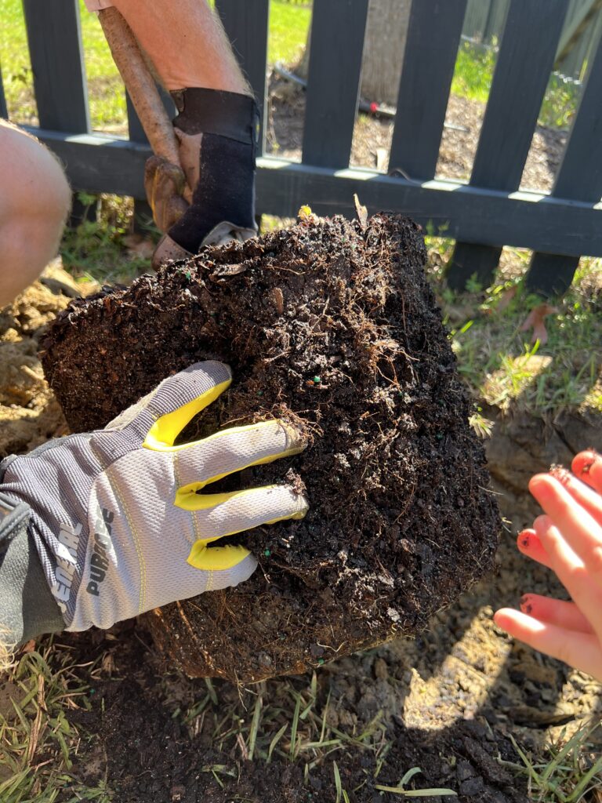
> Is the soil clump at (358, 421) small enough across to fit a 700 millimetres opening?
(A) Yes
(B) No
A
> In this picture, how far from the camera is the soil clump at (358, 421)?
(A) 545 millimetres
(B) 258 millimetres
A
